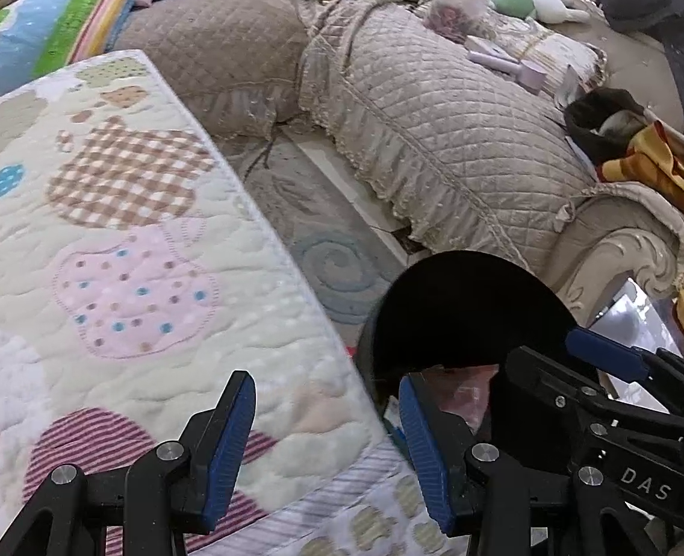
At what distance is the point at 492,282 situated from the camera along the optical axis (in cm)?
29.1

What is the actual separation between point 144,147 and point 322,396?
0.737 ft

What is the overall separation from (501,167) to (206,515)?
27.31 inches

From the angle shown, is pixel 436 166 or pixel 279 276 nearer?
pixel 279 276

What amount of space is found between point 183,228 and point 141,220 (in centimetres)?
3.0

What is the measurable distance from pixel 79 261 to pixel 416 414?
0.670 feet

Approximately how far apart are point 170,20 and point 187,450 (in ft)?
3.29

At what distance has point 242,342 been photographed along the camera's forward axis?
0.18m

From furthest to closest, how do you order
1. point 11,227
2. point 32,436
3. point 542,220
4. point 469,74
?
1. point 469,74
2. point 542,220
3. point 11,227
4. point 32,436

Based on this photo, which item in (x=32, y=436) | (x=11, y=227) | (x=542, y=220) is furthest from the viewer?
(x=542, y=220)

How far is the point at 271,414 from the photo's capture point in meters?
0.16

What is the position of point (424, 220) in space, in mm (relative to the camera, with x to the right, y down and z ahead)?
(187, -131, 819)

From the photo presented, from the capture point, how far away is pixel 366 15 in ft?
2.81

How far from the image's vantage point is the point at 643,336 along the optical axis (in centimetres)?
74.2

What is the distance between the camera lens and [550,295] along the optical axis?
0.28 m

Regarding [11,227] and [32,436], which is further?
[11,227]

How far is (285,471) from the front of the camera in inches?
5.88

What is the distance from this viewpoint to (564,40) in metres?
0.79

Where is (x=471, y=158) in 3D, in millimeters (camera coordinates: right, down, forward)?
(250, -231, 660)

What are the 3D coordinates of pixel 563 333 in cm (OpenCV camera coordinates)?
(19.0, 4.5, 27.5)

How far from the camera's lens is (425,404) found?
0.10m

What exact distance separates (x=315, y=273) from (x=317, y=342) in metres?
0.63

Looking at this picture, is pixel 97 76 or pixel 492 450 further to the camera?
pixel 97 76
